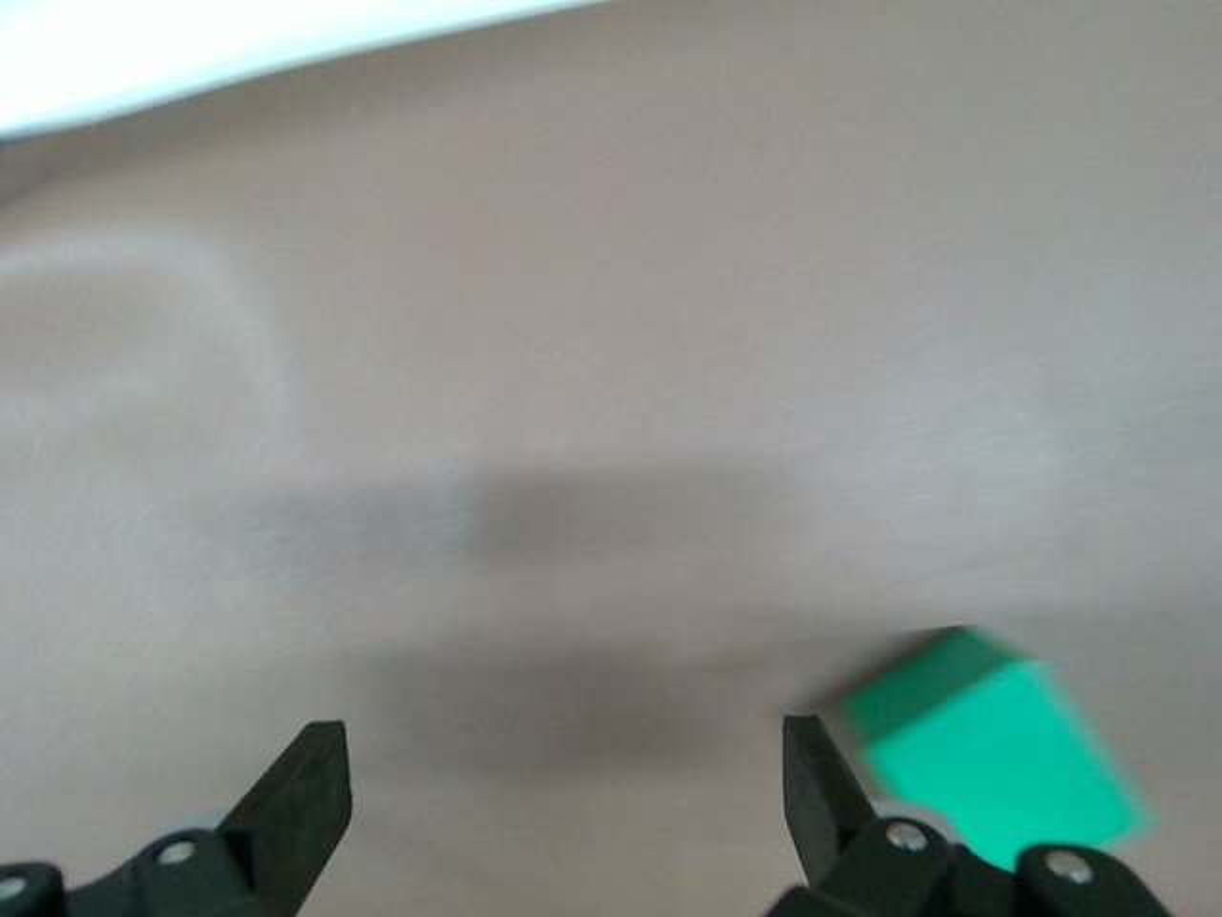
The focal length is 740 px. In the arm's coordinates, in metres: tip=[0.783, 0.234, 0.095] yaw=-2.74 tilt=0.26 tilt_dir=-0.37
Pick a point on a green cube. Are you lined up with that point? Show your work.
Green cube: at (969, 734)
Spot straight below the gripper: (631, 650)
Error right in the image ≈ 0.095 m
Error up in the image ≈ -0.011 m
Image right, in the arm's axes = (cos(yaw), sin(yaw)) = (cos(-2.74), sin(-2.74)) = (-0.920, -0.391)
Image up, in the arm's axes = (-sin(yaw), cos(yaw)) = (0.391, -0.920)
Move = error right * image right + error up * image up = 0.095 * (-0.920, -0.391) + (-0.011) * (0.391, -0.920) = (-0.092, -0.027) m
Target = tip + move = (0.783, 0.234) + (-0.092, -0.027) = (0.691, 0.207) m
Distance to move = sqrt((-0.092)^2 + (-0.027)^2) = 0.096 m
Lined up (within 0.02 m)? 0.096 >= 0.02, so no
